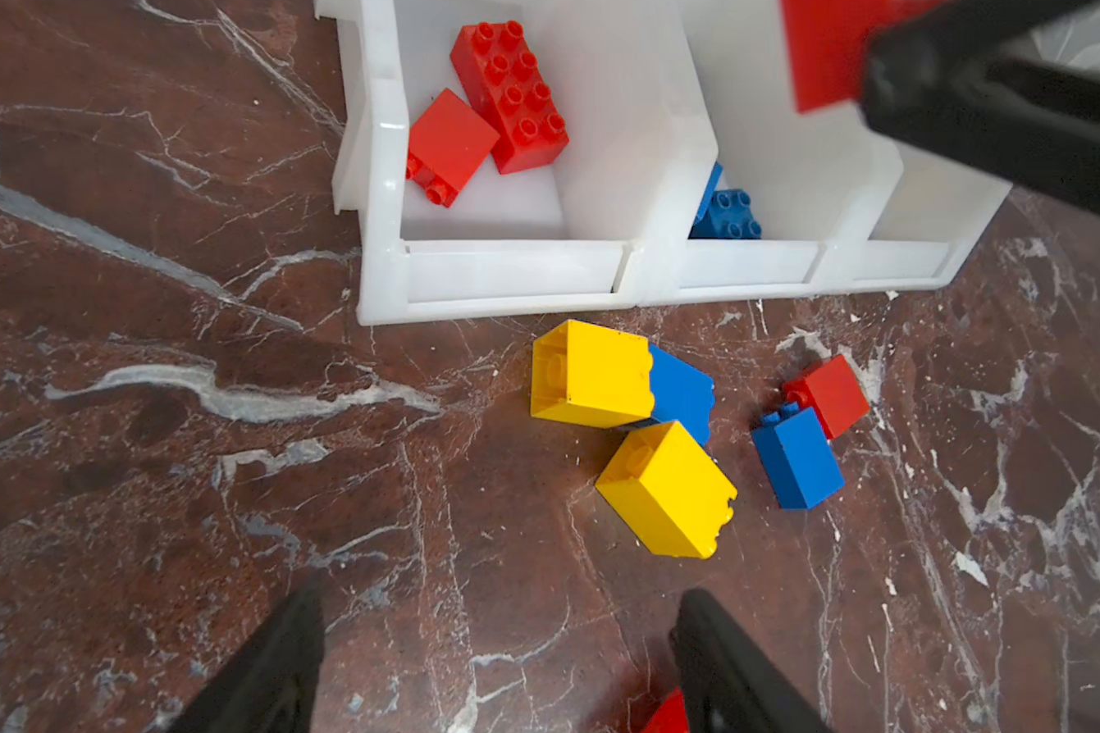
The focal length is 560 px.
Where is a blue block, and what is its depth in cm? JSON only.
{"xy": [793, 447], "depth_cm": 27.0}
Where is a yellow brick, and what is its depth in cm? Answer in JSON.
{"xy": [662, 484], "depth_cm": 21.5}
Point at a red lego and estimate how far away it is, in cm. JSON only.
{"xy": [493, 61], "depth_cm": 25.1}
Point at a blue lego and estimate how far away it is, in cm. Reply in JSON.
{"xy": [728, 221], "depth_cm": 29.2}
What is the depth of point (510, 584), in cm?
21.1
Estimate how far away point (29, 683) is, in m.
0.151
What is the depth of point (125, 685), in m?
0.158
